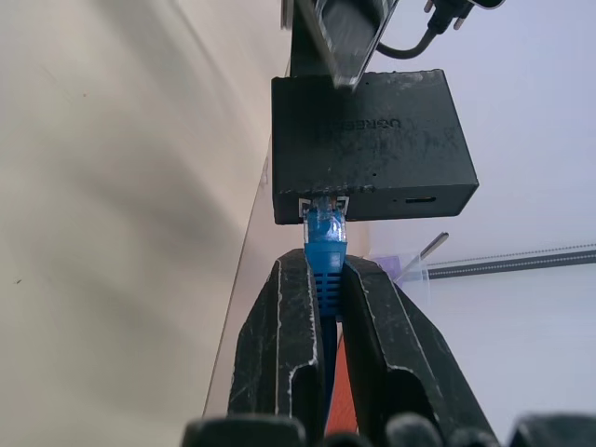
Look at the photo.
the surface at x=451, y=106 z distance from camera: 11.2 centimeters
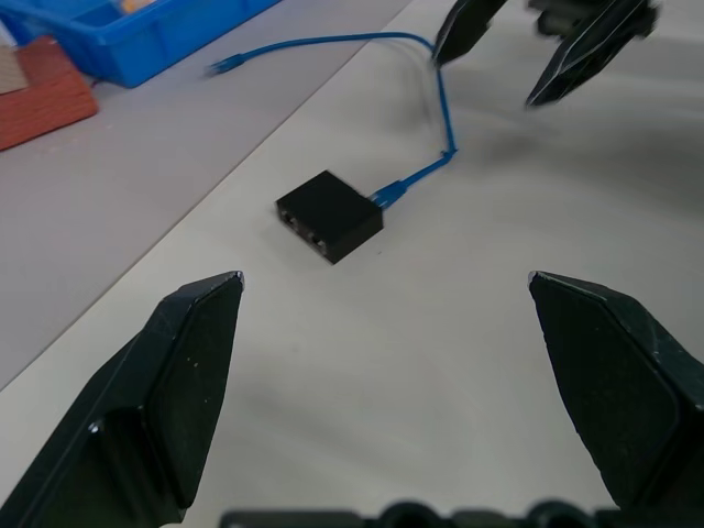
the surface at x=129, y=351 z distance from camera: 6.6 centimeters
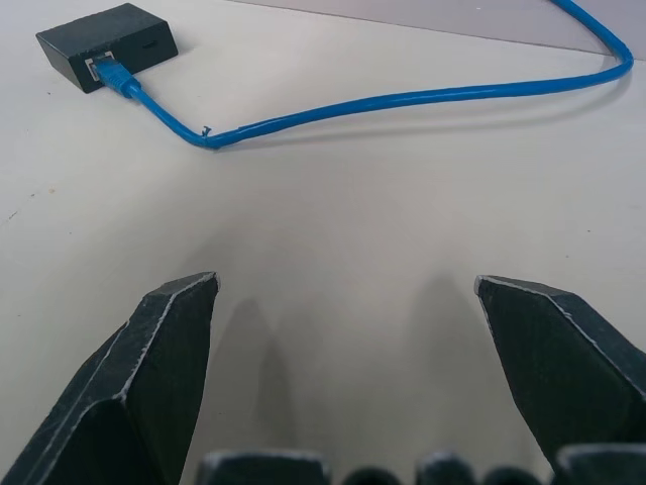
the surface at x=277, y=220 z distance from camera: 13.6 centimeters
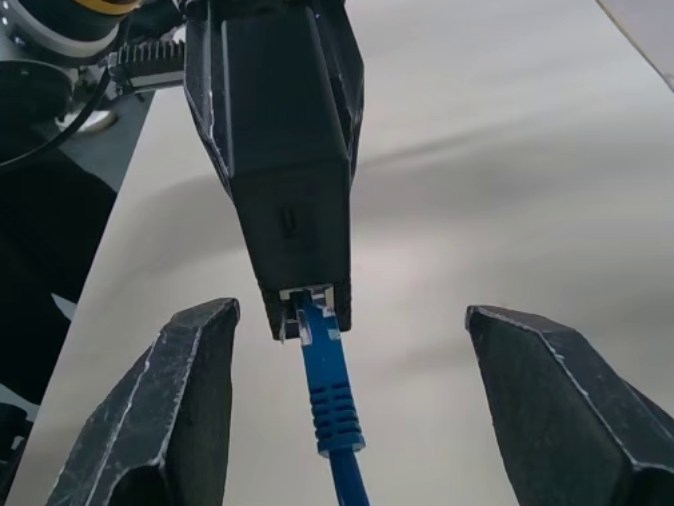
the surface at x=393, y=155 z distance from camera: 33.1 centimeters
